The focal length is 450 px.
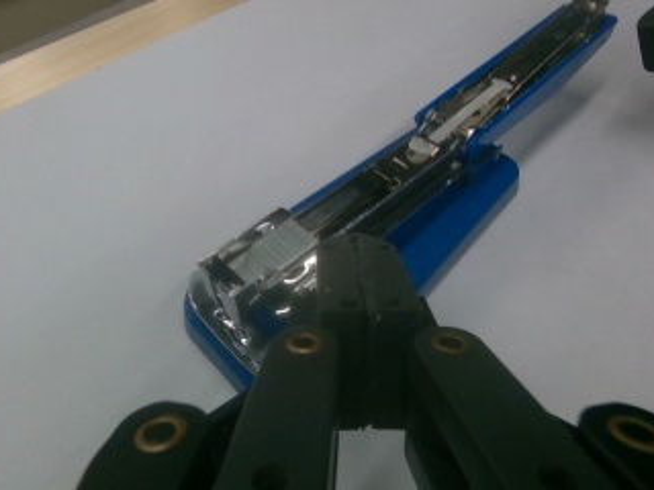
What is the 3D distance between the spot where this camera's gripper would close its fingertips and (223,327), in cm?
3.9

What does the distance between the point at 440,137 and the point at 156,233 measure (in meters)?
0.111

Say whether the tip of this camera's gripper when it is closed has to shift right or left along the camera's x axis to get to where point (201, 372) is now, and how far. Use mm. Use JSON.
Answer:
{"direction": "left", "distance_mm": 44}

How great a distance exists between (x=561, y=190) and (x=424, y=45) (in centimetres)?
12.2

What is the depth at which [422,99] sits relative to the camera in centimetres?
22.1

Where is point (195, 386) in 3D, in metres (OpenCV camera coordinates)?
(-0.040, 0.043, 0.132)

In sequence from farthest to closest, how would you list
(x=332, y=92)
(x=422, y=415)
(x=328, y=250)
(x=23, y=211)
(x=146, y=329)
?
(x=332, y=92) > (x=23, y=211) > (x=146, y=329) > (x=328, y=250) > (x=422, y=415)

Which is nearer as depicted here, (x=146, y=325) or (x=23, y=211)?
(x=146, y=325)

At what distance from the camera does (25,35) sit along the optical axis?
1117 millimetres

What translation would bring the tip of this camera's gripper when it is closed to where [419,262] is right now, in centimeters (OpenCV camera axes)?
(2.6, -0.2, 3.5)

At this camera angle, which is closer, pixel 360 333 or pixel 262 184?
pixel 360 333

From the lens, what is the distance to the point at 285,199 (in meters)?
0.180

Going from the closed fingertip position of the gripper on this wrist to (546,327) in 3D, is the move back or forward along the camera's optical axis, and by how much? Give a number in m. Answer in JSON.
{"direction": "forward", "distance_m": 0.030}

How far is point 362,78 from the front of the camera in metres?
0.233

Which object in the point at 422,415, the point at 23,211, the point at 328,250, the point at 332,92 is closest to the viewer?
the point at 422,415

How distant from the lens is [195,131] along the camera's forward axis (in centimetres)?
20.8

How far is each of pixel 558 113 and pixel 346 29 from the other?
0.130 m

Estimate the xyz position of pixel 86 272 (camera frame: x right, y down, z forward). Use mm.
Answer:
(-88, 10, 158)

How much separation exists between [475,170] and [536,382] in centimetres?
7.5

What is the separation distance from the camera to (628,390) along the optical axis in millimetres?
131

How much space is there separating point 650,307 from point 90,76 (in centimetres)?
27.9

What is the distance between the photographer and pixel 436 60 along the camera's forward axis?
0.797 ft

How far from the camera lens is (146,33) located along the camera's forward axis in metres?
0.315

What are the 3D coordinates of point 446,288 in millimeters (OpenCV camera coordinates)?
(41, 15, 153)

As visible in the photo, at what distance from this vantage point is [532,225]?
170 mm

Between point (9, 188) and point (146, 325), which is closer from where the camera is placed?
point (146, 325)

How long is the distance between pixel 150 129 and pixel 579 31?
7.63 inches
